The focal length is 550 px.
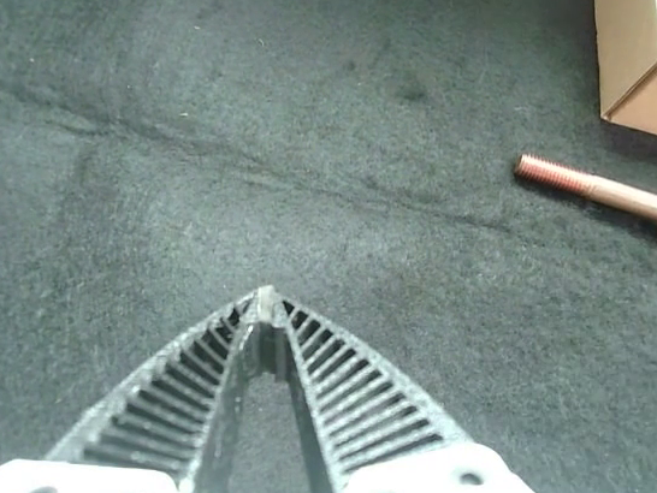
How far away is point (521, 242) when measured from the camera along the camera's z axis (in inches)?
8.04

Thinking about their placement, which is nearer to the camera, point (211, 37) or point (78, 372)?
point (78, 372)

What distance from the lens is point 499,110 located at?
0.748ft

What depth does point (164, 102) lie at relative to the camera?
0.20 metres

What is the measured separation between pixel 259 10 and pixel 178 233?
0.11 meters

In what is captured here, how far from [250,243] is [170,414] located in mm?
100

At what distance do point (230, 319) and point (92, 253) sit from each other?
7.8 cm

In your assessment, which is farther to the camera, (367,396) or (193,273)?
(193,273)

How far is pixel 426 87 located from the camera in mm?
225

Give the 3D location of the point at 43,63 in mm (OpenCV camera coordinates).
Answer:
(-103, -66, 195)

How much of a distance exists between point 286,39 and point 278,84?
2.4 cm

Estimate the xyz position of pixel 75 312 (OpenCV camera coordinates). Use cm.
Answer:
(-7.6, 2.0, 16.4)

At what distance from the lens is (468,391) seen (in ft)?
0.58

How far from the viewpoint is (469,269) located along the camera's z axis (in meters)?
0.20

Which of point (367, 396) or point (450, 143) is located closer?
point (367, 396)

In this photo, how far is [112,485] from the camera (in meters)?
0.07

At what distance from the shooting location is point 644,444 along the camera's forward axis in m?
0.18
